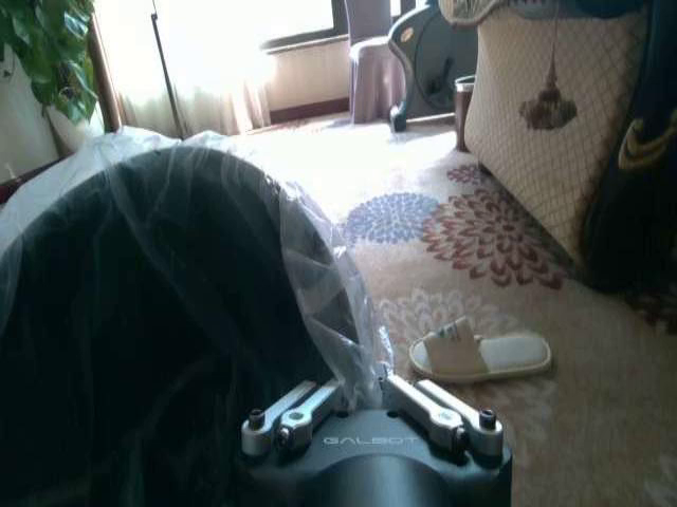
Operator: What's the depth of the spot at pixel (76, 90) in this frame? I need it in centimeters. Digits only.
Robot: 238.5
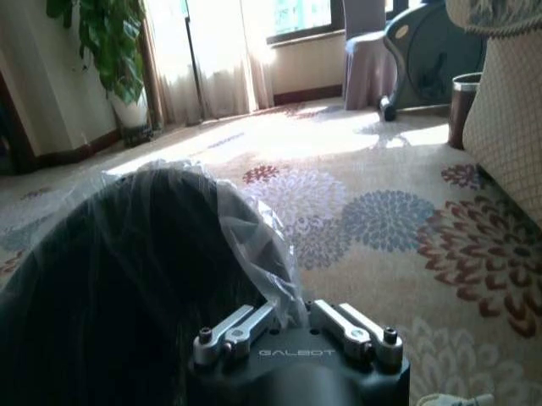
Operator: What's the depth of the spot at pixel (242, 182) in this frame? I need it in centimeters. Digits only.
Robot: 156.2
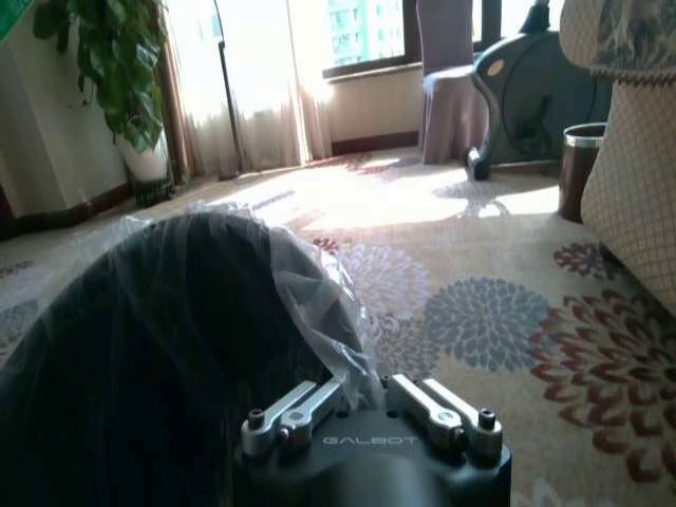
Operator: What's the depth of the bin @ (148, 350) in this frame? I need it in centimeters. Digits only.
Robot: 19.6
